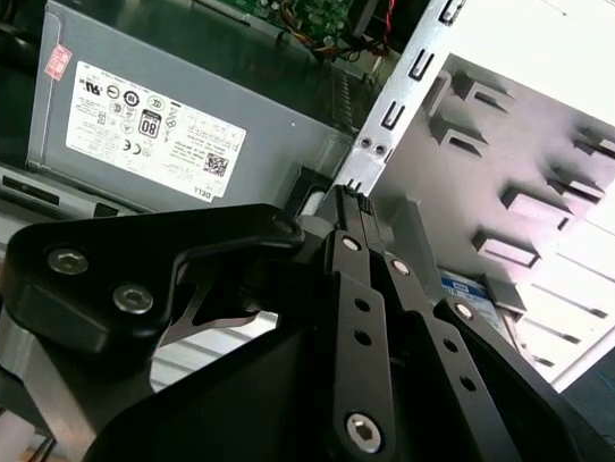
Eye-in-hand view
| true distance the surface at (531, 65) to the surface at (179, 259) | 33.5cm |
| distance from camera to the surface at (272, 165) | 21.4cm |
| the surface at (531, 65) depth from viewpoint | 33.2cm |
